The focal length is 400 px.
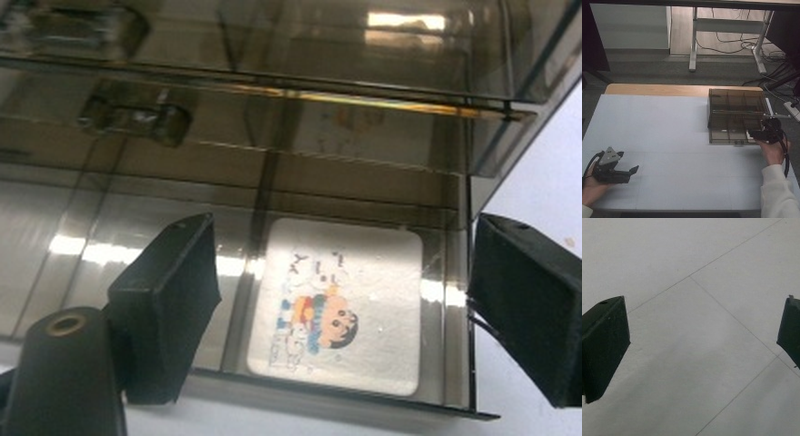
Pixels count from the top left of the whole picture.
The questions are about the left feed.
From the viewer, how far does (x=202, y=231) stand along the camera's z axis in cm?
9.0

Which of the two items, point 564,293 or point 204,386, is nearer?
point 564,293

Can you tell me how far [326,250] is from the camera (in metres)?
0.160

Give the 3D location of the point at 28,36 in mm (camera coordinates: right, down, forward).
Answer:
(-64, -44, 98)

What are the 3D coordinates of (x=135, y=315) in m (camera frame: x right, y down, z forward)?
(-0.026, 0.017, 0.068)

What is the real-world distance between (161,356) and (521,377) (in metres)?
0.128

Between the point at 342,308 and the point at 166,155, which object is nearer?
the point at 342,308

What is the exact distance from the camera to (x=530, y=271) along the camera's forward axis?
0.076 meters

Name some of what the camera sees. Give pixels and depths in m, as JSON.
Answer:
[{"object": "white square card", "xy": [337, 308], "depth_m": 0.149}]

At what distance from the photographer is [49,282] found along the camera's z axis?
163mm

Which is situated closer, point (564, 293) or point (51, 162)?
point (564, 293)

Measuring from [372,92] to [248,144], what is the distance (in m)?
0.048

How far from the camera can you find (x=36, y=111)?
0.460 feet

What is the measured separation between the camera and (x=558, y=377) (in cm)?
6.9

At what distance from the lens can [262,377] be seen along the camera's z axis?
0.141 meters

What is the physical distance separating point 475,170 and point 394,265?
0.163ft

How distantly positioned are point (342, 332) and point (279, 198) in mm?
62

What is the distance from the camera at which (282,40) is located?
9.7 centimetres
